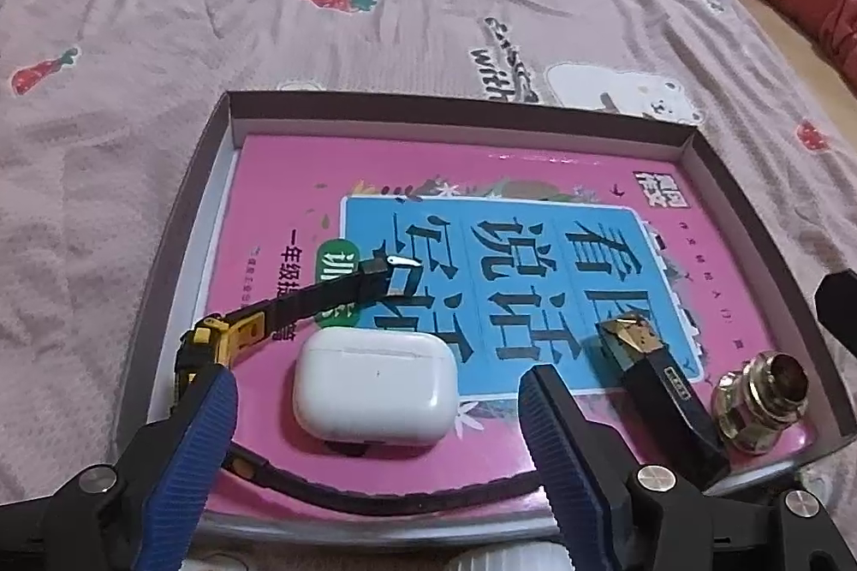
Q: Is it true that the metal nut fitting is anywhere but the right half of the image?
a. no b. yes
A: a. no
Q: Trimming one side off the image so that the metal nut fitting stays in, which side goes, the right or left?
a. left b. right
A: a. left
